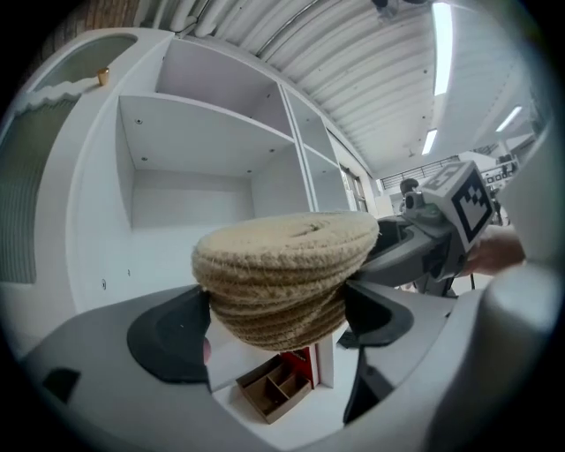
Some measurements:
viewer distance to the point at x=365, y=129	77.2in
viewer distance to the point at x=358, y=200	126.4in
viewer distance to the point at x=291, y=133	13.1in
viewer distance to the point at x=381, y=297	2.4in
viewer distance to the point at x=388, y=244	6.0in
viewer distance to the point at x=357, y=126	74.9in
